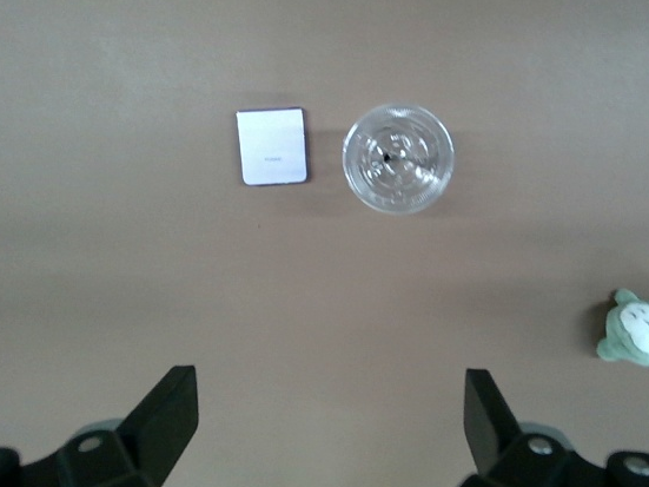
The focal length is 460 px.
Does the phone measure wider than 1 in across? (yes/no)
Yes
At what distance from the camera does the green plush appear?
20.8 in
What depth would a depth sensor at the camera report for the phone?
21.1 in
